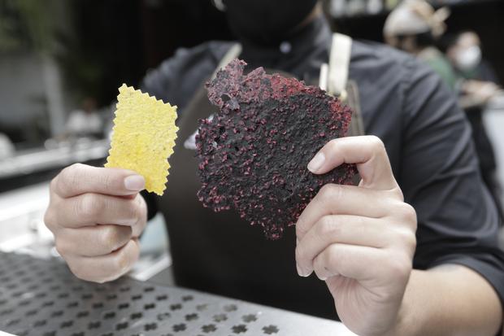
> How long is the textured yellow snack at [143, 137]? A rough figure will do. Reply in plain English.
8 cm end to end.
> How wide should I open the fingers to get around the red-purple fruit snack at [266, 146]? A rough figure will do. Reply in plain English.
That'd be about 11 cm.
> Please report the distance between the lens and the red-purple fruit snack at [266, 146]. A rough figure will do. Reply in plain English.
Depth: 43 cm.
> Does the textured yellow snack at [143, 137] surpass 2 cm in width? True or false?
True.
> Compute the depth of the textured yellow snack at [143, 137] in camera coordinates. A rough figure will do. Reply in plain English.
I'd say 45 cm.
